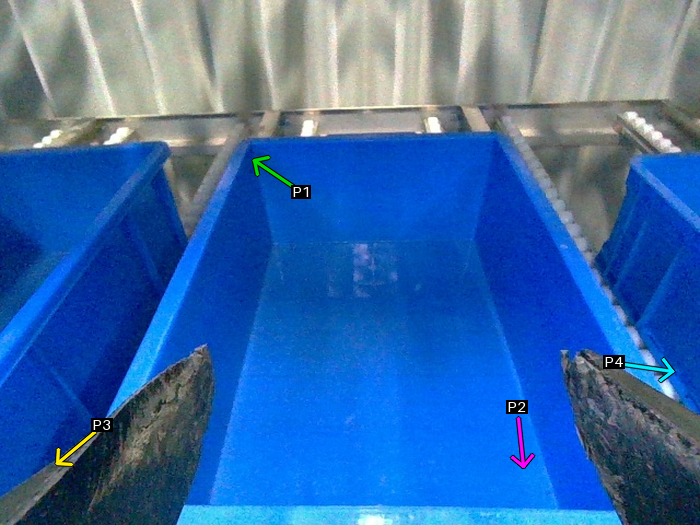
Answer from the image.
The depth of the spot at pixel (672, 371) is 45.3 cm.
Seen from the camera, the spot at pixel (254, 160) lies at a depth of 62.9 cm.
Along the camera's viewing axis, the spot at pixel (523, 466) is 40.0 cm out.
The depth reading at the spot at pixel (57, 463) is 6.7 cm.
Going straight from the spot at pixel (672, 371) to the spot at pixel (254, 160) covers 57.3 cm.
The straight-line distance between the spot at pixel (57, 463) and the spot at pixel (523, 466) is 42.0 cm.
